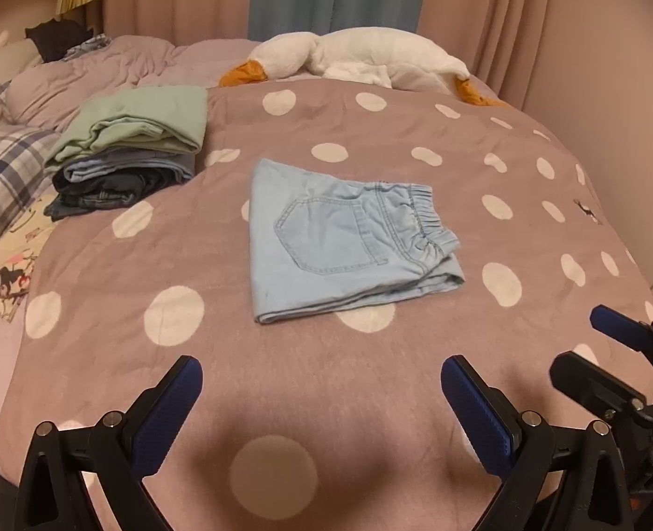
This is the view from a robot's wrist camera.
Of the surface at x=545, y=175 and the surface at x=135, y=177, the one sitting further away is the surface at x=545, y=175.
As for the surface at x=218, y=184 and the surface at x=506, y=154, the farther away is the surface at x=506, y=154.
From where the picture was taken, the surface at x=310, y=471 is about 18.0 cm away.
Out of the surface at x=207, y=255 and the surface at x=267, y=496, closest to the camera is the surface at x=267, y=496.
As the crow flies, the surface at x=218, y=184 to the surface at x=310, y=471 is 39.0 cm.
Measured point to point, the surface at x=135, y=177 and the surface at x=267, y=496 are 43.0 cm apart.
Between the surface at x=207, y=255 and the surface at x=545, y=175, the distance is 79.4 cm.
